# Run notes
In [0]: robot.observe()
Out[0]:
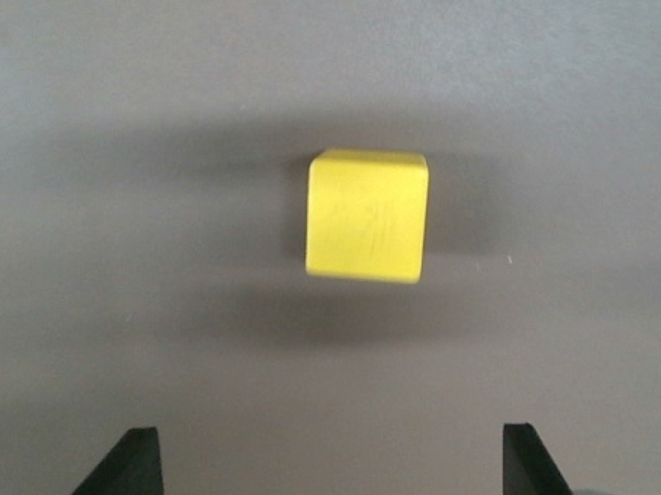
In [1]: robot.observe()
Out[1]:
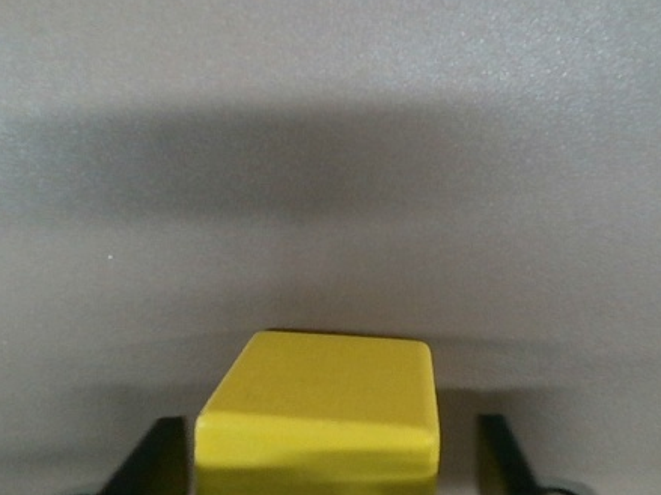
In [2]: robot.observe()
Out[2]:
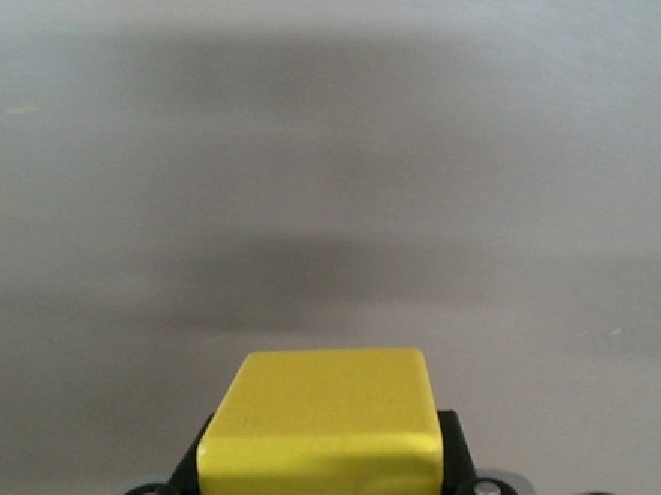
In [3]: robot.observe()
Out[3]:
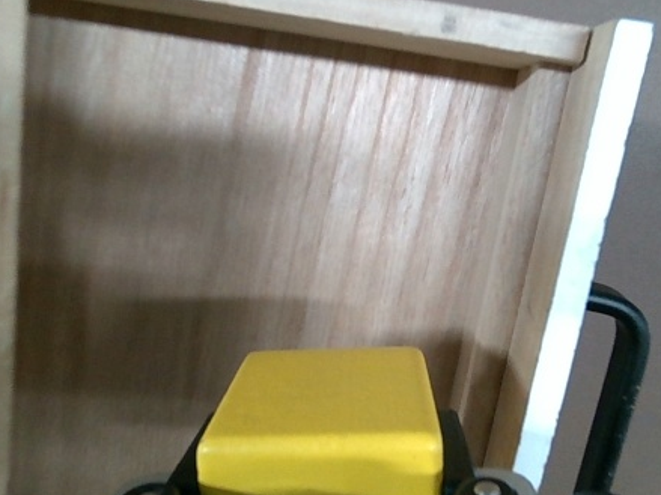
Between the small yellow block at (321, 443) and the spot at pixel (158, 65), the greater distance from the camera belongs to the spot at pixel (158, 65).
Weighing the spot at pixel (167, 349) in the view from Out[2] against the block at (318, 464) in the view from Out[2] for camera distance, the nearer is the block at (318, 464) in the view from Out[2].
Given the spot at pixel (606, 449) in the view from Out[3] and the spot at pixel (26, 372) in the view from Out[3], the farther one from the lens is the spot at pixel (26, 372) in the view from Out[3].
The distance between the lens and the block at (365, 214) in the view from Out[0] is 10.1 inches.
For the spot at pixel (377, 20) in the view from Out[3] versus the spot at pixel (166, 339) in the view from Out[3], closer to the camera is the spot at pixel (377, 20) in the view from Out[3].
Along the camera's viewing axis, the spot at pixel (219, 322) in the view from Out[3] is 8.1 inches out.
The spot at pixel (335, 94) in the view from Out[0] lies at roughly 11.2 inches from the camera.
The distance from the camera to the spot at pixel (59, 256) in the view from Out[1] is 6.8 inches.
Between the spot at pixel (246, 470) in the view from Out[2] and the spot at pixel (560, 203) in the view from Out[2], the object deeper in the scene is the spot at pixel (560, 203) in the view from Out[2].
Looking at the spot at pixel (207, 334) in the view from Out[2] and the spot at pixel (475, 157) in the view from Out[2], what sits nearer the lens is the spot at pixel (475, 157) in the view from Out[2].
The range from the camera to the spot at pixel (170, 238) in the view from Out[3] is 7.9 inches.
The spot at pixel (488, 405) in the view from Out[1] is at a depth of 6.7 inches.
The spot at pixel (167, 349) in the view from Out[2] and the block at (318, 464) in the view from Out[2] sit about 8.9 inches from each other.
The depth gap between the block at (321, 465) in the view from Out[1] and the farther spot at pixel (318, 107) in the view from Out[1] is 1.1 inches.
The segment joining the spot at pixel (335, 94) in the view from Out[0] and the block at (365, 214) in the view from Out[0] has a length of 2.7 inches.
